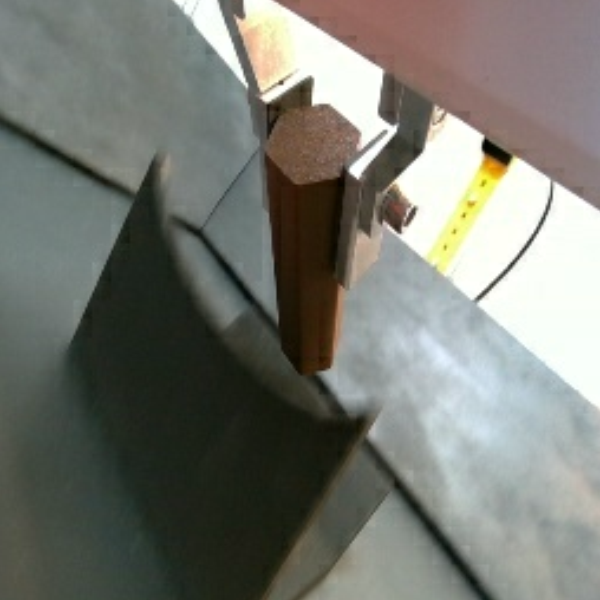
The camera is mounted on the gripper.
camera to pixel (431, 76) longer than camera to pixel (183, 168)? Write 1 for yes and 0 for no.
0
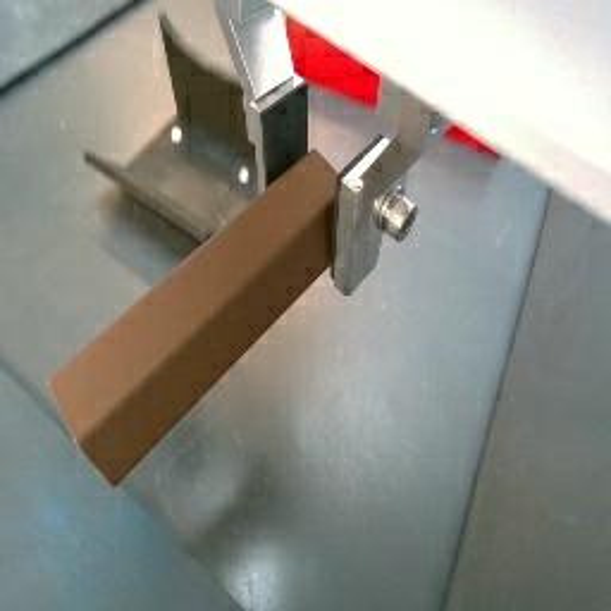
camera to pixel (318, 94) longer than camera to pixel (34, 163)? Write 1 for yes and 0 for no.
1
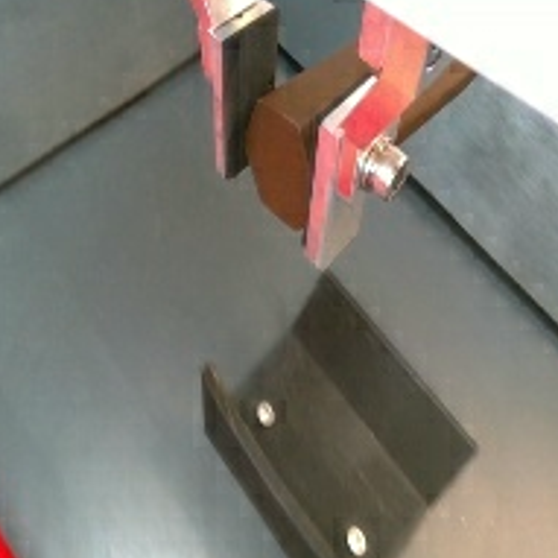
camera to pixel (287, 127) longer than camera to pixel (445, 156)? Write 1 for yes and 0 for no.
0
